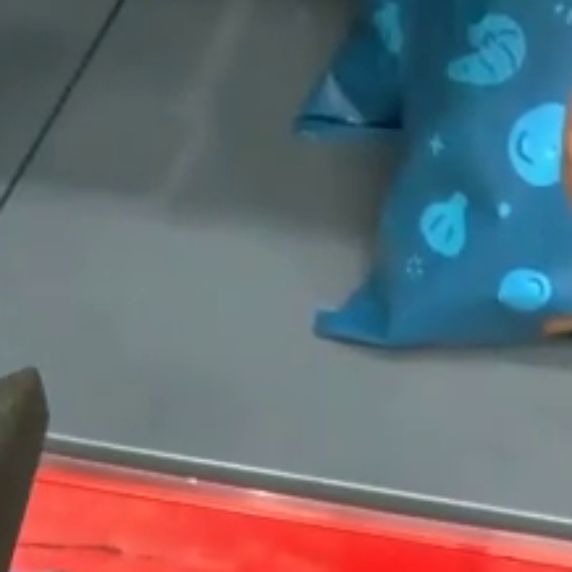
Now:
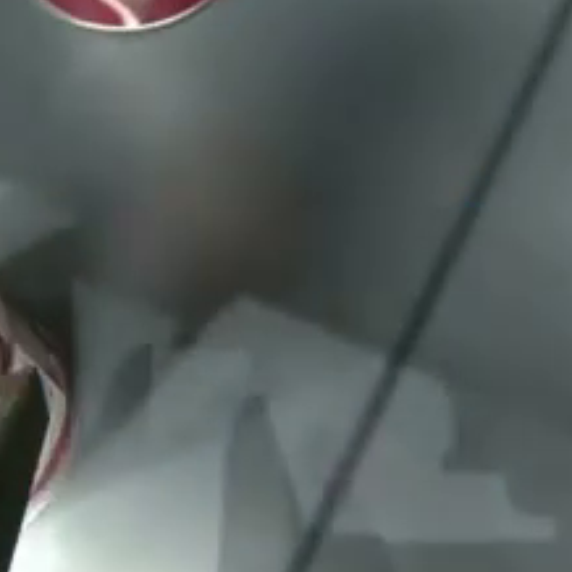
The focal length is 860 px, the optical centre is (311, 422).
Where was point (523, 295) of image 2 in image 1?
[84, 125]
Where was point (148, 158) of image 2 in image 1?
out of view
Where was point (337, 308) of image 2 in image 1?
out of view
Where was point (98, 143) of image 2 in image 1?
out of view
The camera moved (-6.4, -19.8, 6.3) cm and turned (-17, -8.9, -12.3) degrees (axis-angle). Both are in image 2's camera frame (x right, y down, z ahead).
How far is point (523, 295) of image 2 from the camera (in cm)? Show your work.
Same point in image 1: (84, 125)
Lens distortion: small
Without the rotation = (84, 125) rotated by (17, 8.9, 12.3) degrees = (303, -226)
Parallax in y = -226 - 295 = -521 px
Pixels from centre = -226 - 422 = -648 px
Depth = (focal length * move down - pixels from centre * move ahead) / parallax = (860 * (-19.8) - (-648) * 6.3) / (-521) = (-17028 - (-4082.4)) / (-521) = -12945.6 / (-521) = 24.8 cm
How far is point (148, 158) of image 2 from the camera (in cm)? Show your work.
Same point in image 1: out of view, so can't triangulate
Estimated depth ≈ 26.5 cm
